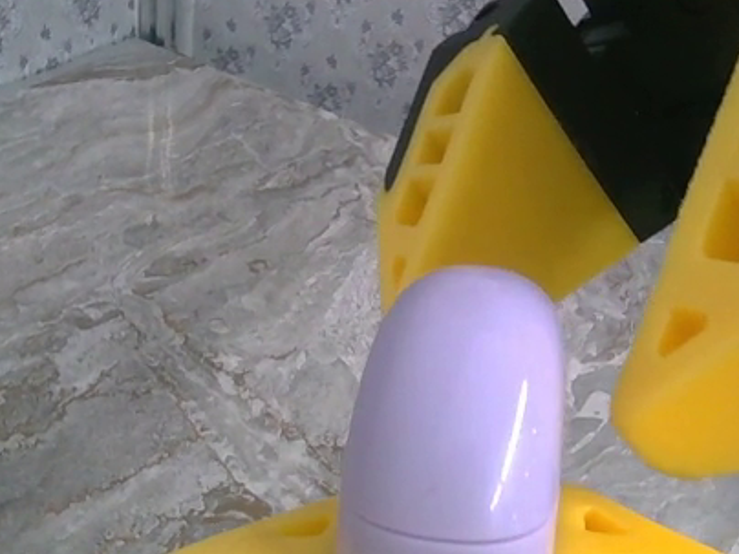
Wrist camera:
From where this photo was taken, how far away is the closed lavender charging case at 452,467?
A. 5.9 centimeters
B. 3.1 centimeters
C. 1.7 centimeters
A.
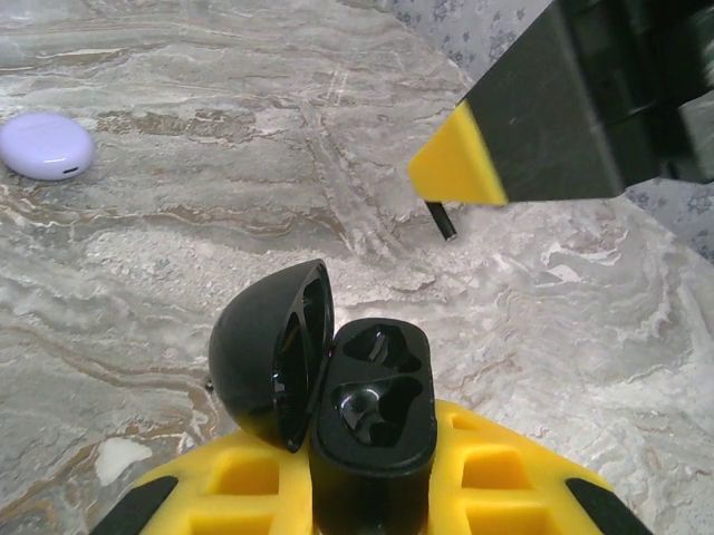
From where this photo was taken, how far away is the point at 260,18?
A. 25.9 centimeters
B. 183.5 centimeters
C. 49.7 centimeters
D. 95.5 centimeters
C.
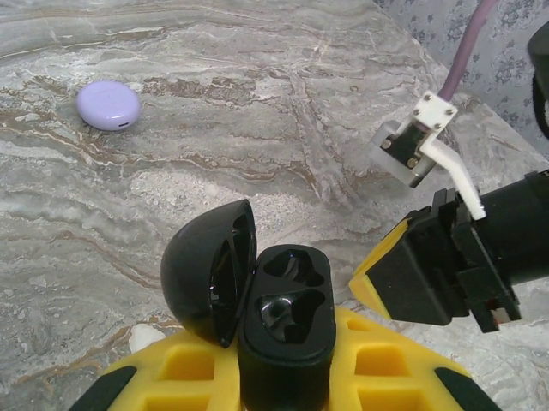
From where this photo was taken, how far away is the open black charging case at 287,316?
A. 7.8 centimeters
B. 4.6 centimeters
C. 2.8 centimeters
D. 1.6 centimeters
A.
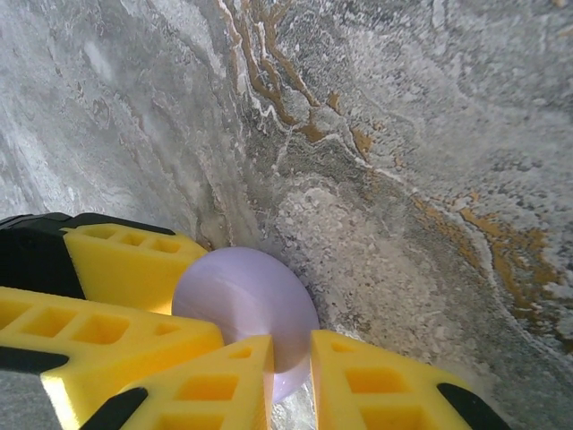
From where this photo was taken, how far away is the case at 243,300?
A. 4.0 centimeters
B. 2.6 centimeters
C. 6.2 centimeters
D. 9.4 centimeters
D.
